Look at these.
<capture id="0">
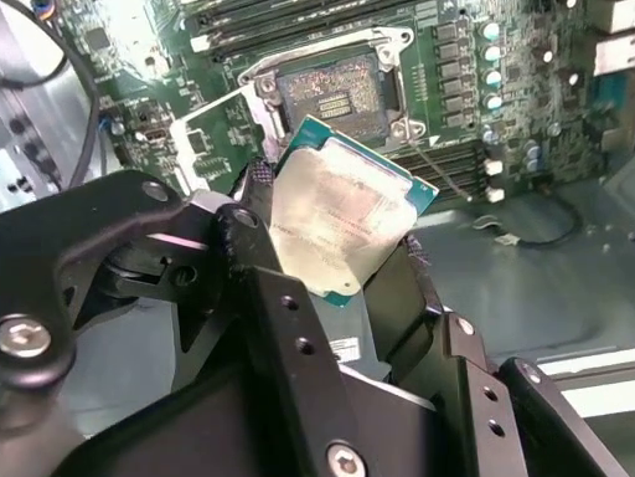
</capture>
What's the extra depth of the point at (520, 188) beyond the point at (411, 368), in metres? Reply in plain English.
0.217 meters behind.
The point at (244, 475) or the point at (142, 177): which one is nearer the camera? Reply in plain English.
The point at (244, 475) is the nearer one.
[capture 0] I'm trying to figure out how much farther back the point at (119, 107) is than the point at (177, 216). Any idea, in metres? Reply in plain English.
It's 0.193 meters deeper.
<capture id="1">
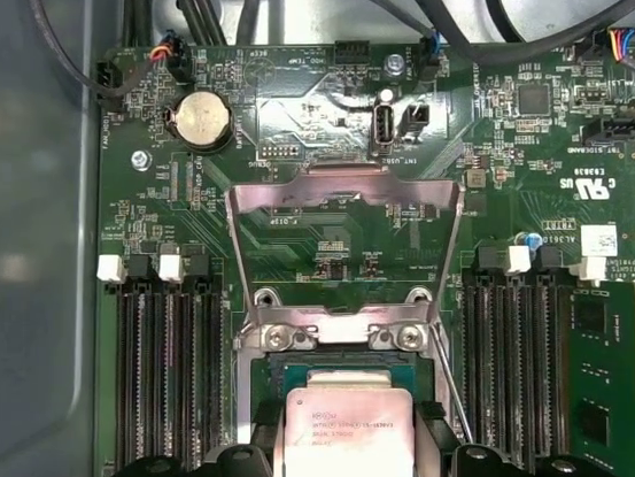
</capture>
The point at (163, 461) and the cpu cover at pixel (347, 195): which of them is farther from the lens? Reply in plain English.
That would be the cpu cover at pixel (347, 195).
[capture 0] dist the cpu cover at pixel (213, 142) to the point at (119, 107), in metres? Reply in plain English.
Somewhere around 0.060 meters.
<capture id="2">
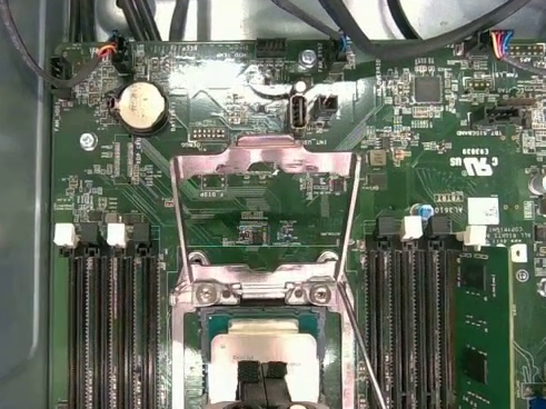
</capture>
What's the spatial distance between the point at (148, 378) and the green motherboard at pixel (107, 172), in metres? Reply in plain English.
That's roughly 0.088 meters.
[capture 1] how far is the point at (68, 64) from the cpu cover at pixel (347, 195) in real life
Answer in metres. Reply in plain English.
I'd say 0.100 meters.
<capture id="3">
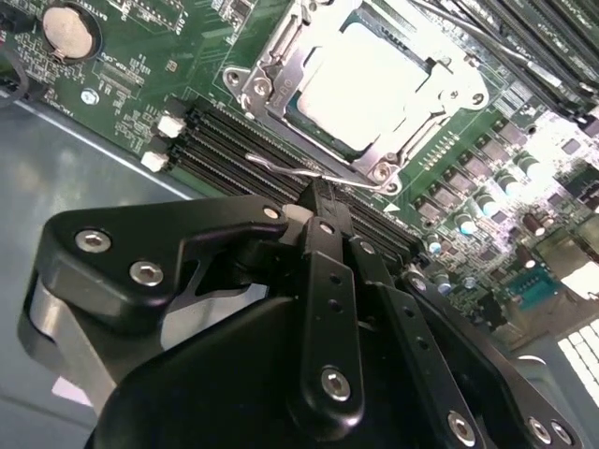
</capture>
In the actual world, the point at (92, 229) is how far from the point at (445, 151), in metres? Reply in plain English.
0.158 meters or so.
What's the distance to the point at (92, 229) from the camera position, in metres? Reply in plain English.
0.073 meters, roughly.
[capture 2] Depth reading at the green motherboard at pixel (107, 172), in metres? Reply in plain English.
Somewhere near 0.184 meters.
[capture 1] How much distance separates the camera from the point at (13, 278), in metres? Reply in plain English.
0.128 meters.
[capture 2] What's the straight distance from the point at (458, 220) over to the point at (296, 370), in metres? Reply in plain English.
I'd say 0.093 meters.
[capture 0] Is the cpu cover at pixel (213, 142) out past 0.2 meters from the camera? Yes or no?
yes
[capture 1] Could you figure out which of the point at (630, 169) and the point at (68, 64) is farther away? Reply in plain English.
My answer is the point at (630, 169).
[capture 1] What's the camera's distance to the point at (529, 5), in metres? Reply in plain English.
It's 0.184 meters away.
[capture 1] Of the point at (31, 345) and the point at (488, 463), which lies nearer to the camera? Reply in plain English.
The point at (488, 463) is nearer.
